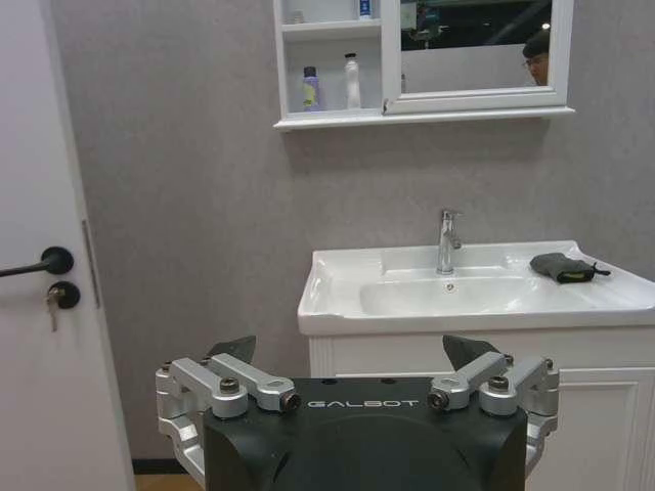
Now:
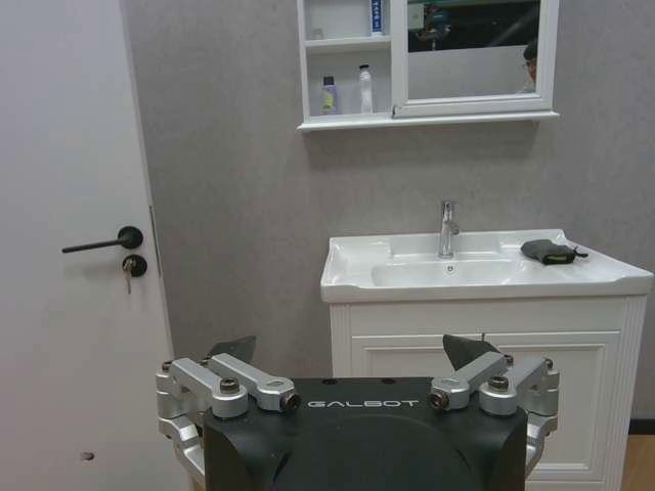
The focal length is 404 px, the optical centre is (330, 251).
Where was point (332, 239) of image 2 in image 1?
[315, 254]
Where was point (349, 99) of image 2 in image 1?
[334, 94]
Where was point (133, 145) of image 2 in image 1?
[55, 145]
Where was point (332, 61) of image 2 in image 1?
[313, 50]
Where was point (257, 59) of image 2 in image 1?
[228, 48]
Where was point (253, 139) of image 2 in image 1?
[224, 139]
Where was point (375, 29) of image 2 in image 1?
[362, 12]
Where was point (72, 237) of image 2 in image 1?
out of view
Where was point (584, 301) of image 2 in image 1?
[614, 331]
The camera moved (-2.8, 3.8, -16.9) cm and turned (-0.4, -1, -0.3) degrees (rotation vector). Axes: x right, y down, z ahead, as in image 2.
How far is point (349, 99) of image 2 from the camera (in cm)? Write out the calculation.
Same point in image 1: (334, 94)
Lens distortion: small
Corrected for the turn = (334, 94) rotated by (0.4, 1, 0.3) degrees = (342, 91)
Disparity in y = 91 - 99 = -8 px, too small to triangulate
Depth by eye ~ 130.9 cm
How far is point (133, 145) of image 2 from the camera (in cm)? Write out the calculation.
Same point in image 1: (55, 145)
Lens distortion: small
Corrected for the turn = (55, 145) rotated by (0.4, 1, 0.3) degrees = (65, 142)
Disparity in x = 65 - 133 = -68 px
Pixels from centre = 65 - 330 = -265 px
Depth = (focal length * move right - pixels from centre * move ahead) / disparity = (404 * (-2.8) - (-265) * (-16.9)) / (-68) = (-1131.2 - 4478.5) / (-68) = -5609.7 / (-68) = 82.5 cm
